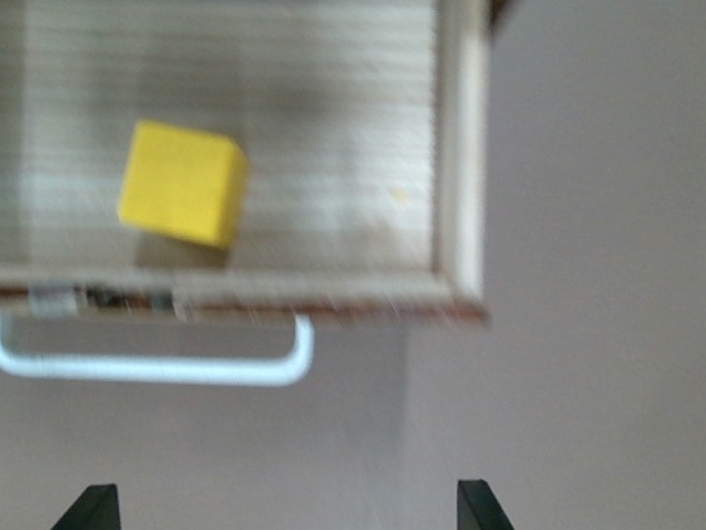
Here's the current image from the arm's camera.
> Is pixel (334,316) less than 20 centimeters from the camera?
no
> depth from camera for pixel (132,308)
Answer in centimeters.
around 26.3 centimeters
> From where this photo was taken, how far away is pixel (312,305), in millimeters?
around 255 millimeters
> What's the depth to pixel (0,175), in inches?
around 12.3 inches
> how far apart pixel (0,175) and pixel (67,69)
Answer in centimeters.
around 7.1 centimeters
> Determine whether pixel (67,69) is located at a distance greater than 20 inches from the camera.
no
